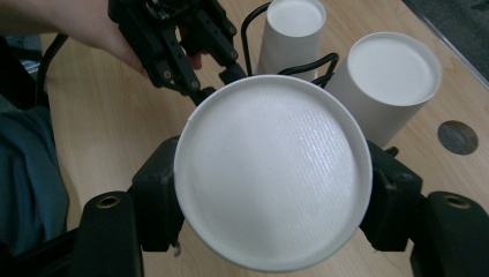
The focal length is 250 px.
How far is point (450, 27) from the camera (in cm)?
119.0
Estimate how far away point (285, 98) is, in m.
0.079
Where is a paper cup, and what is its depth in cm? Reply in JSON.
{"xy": [273, 164], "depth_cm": 7.5}
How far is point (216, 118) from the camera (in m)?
0.078
